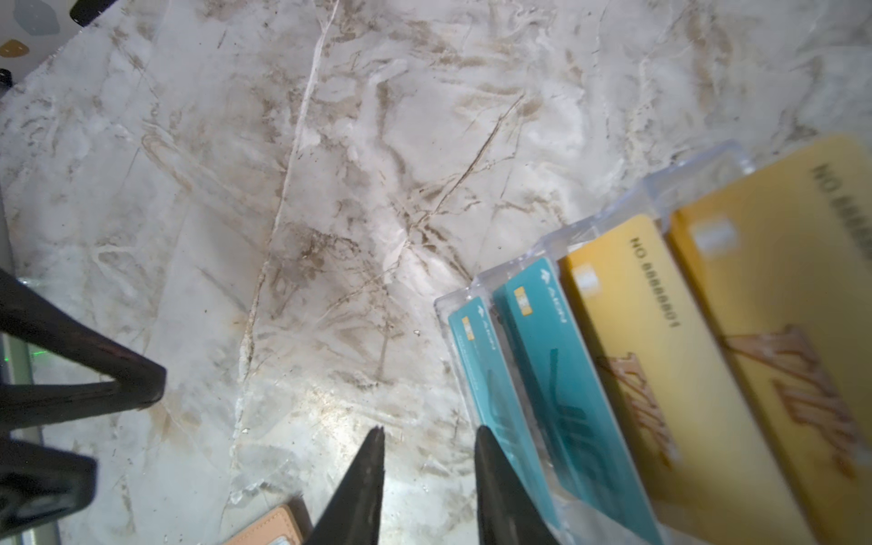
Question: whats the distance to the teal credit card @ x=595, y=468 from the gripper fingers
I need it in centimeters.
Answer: Roughly 5.9 centimeters.

